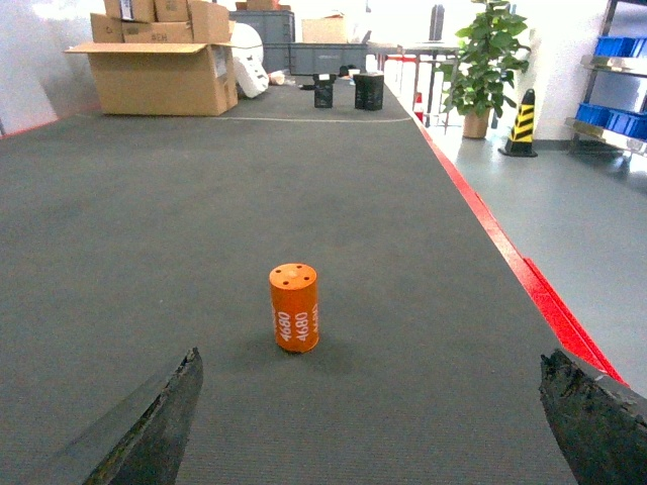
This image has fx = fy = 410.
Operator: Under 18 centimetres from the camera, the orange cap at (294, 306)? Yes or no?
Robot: No
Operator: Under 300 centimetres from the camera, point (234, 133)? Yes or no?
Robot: Yes
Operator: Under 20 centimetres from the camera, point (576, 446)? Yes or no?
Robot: Yes
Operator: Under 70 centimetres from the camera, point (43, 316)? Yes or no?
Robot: Yes
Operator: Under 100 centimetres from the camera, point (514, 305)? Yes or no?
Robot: Yes
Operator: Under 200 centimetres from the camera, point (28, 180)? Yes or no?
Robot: Yes
